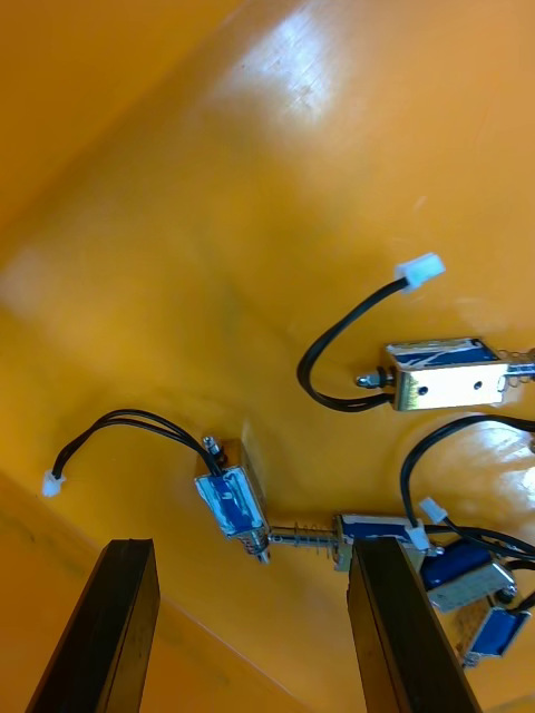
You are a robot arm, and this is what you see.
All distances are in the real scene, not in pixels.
Point (46, 606) and point (127, 331) are 94 millimetres apart.
From the viewpoint of this photo, point (32, 361) is 130 millimetres away.
The estimated distance from point (414, 50) to point (236, 700) is 237 millimetres.
The actual distance between point (32, 361) and point (372, 148) is close to 111 millimetres.
The z-distance from the camera to point (236, 700) is 183 millimetres.
In this photo, of point (127, 331) and point (372, 148), the one closer to the camera is point (372, 148).
